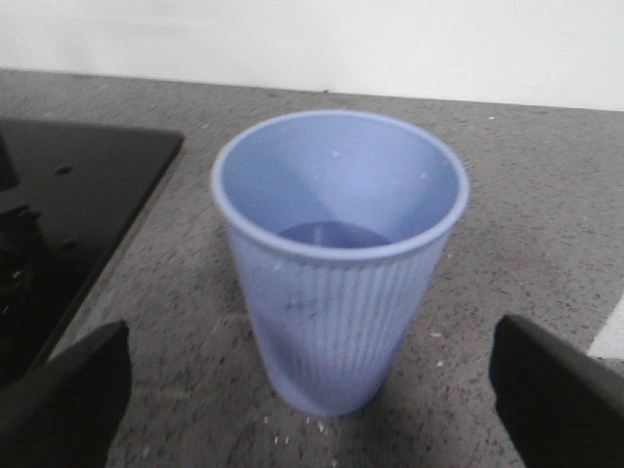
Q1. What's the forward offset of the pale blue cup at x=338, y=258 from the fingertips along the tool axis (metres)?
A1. 0.015

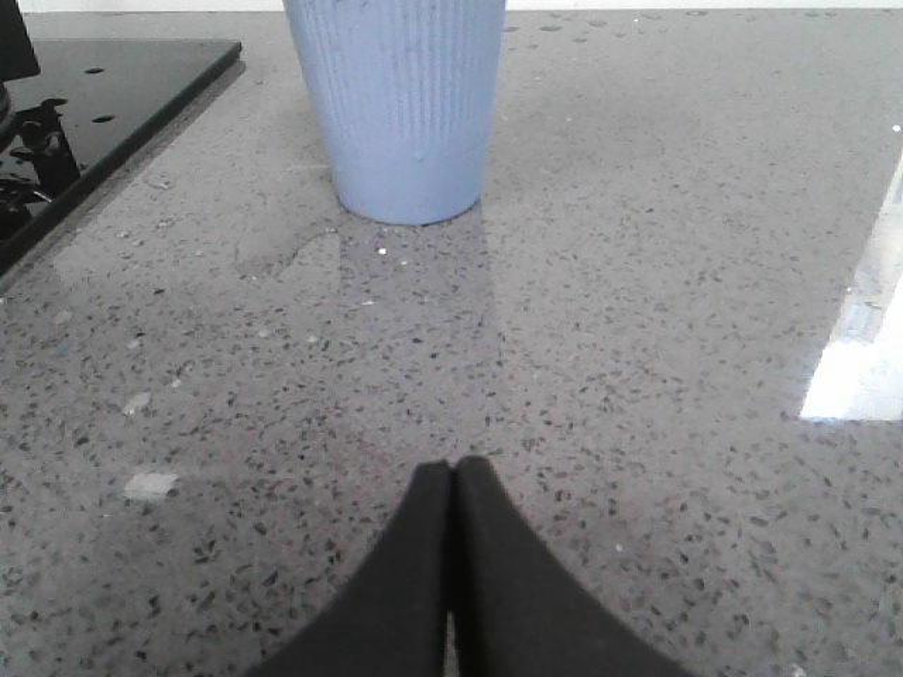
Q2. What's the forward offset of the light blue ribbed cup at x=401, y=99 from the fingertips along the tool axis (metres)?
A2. 0.132

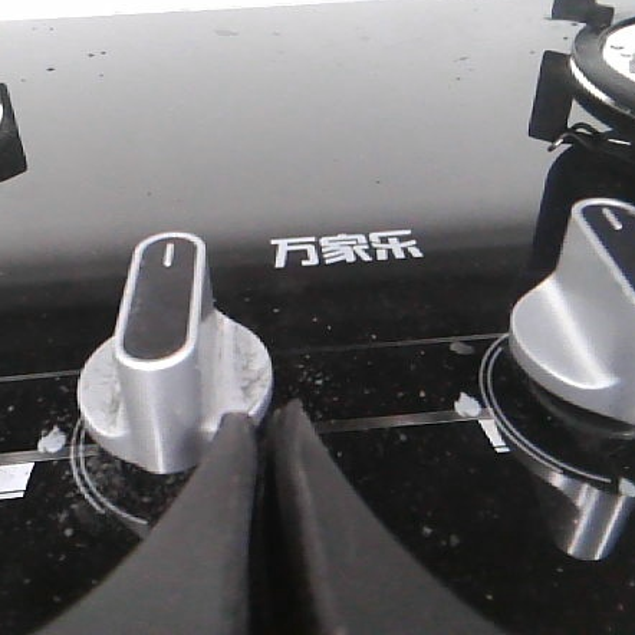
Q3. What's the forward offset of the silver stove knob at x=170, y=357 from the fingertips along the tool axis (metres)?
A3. 0.022

